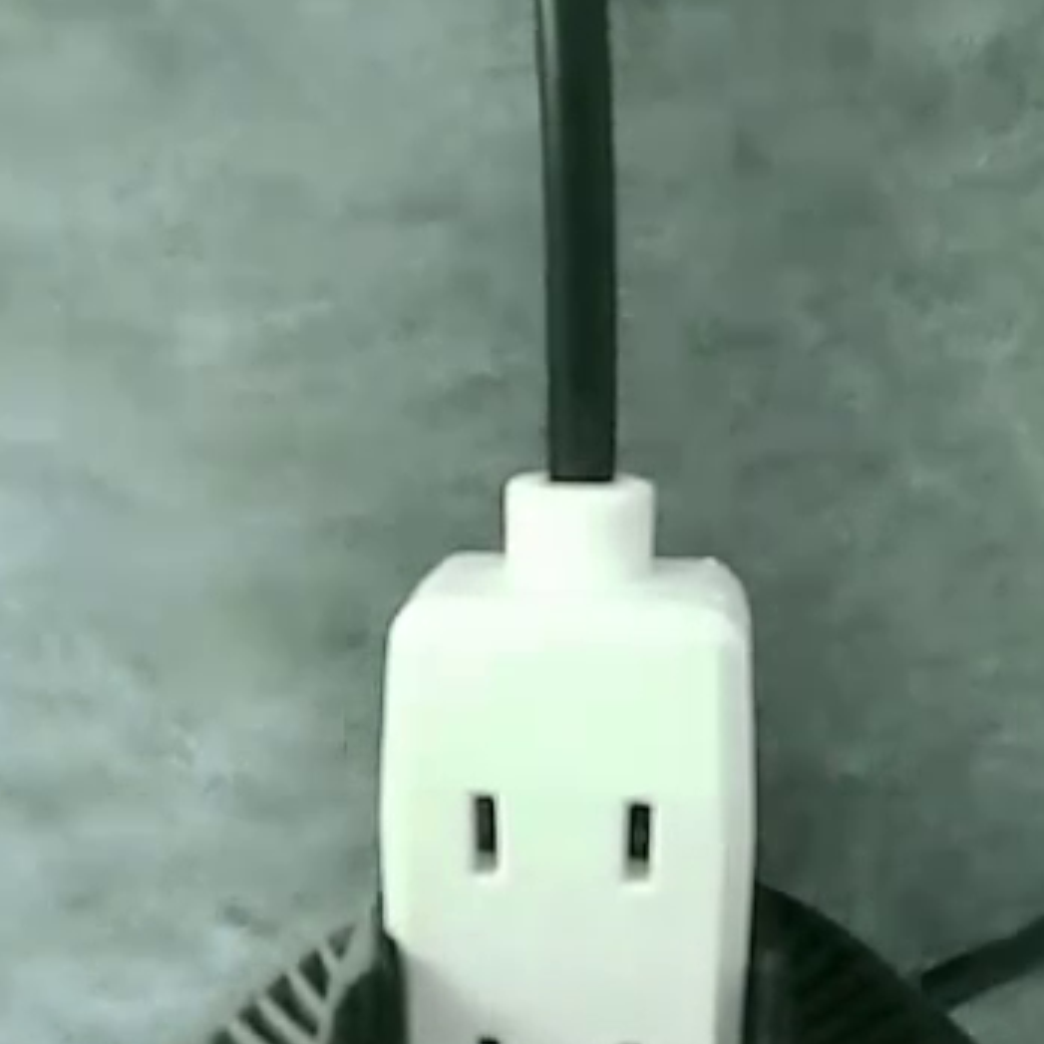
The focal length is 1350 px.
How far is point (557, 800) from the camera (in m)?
0.107
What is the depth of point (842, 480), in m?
0.123
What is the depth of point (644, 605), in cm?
10.4
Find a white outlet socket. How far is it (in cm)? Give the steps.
Position in the image: (566, 824)
Endpoints: (381, 818), (752, 818)
Span in the image = 752 - 381 = 371 px
Actual span ≈ 3.0 cm
Depth = focal length × actual span / span in the image = 1350 × 3.0 / 371 = 10.9 cm
